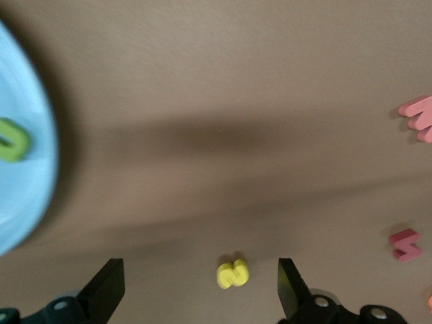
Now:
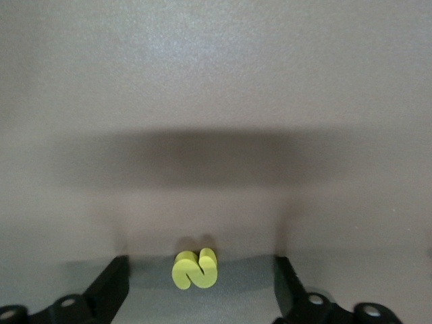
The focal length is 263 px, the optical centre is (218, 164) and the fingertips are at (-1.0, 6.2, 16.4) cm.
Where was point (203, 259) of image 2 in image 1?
[237, 267]
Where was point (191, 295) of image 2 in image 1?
[229, 291]
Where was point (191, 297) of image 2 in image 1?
[229, 293]
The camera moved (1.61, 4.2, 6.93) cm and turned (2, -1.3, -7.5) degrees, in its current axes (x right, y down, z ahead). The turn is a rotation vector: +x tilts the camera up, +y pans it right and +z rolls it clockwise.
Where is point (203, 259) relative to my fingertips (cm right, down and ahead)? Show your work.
Same point in image 1: (237, 267)
Lens distortion: small
With the camera's turn undone = (237, 267) rotated by (-2, 1.3, 7.5) degrees = (229, 280)
Shift in x = 229 − 203 = 26 px
Pixels from centre = 229 − 218 = 11 px
Depth = (focal length × move right − pixels from centre × move ahead) ÷ shift = (263 × 1.61 − 11 × 6.93) ÷ 26 = (423.43 − 76.23) ÷ 26 = 347.2 ÷ 26 = 13.4 cm
Right of the camera = (x − centre x) × depth ÷ focal length = (203 − 218) × 13.4 ÷ 263 = -0.8 cm
Down from the camera = (y − centre y) × depth ÷ focal length = (259 − 164) × 13.4 ÷ 263 = 4.8 cm
Offset = (right, down, depth) − fingertips = (-0.8, 4.8, 13.4) − (-1.0, 6.2, 16.4) = (0.2, -1.4, -3.0) cm
Would closing now pinch that exact spot? maybe
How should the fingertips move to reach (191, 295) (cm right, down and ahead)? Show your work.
Same point in image 1: (229, 291)
Lens distortion: small
With the camera's turn undone = (229, 291) rotated by (-2, 1.3, 7.5) degrees = (218, 303)
Shift in x = 218 − 191 = 27 px
Pixels from centre = 218 − 218 = 0 px
Depth = (focal length × move right − pixels from centre × move ahead) ÷ shift = (263 × 1.61 − 0 × 6.93) ÷ 27 = (423.43 − 0) ÷ 27 = 423.43 ÷ 27 = 15.7 cm
Right of the camera = (x − centre x) × depth ÷ focal length = (191 − 218) × 15.7 ÷ 263 = -1.6 cm
Down from the camera = (y − centre y) × depth ÷ focal length = (295 − 164) × 15.7 ÷ 263 = 7.8 cm
Offset = (right, down, depth) − fingertips = (-1.6, 7.8, 15.7) − (-1.0, 6.2, 16.4) = (-0.6, 1.6, -0.7) cm
Would closing now pinch that exact spot? maybe
